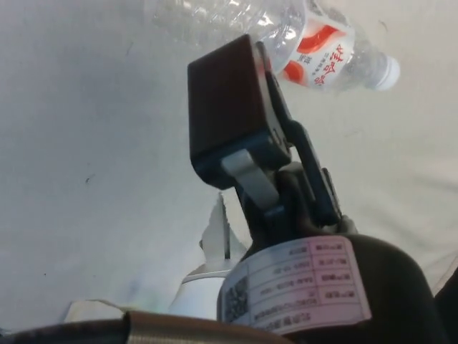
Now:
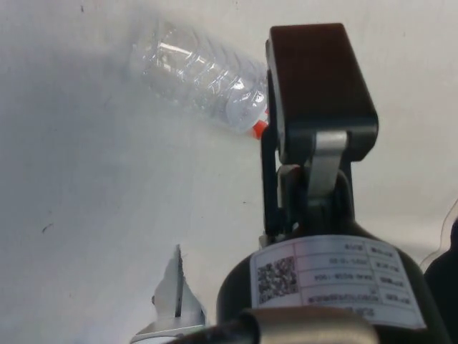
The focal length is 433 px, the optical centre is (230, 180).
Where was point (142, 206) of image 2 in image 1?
[178, 156]
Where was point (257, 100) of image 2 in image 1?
[286, 37]
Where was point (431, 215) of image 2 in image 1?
out of view
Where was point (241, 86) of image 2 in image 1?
[267, 22]
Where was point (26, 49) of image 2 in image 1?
out of view
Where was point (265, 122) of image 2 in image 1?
[298, 63]
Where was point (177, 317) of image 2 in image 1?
[226, 259]
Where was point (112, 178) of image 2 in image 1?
[145, 129]
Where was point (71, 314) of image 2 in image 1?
[124, 257]
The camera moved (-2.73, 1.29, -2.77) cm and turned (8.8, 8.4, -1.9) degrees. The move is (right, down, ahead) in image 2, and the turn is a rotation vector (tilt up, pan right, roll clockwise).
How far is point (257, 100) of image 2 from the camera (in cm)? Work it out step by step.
Match in image 1: (286, 37)
Lens distortion: small
Corrected for the turn = (286, 37) rotated by (-8.8, -8.4, 1.9) degrees = (225, 109)
Disparity in x = 225 - 257 = -32 px
Pixels from centre = 225 - 230 = -5 px
Depth = (focal length × move right - pixels from centre × move ahead) / disparity = (433 × (-2.73) - (-5) × (-2.77)) / (-32) = (-1182.09 - 13.85) / (-32) = -1195.94 / (-32) = 37.4 cm
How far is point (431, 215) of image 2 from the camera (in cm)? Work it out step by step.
Match in image 1: out of view, so can't triangulate
Estimated depth ≈ 64.0 cm
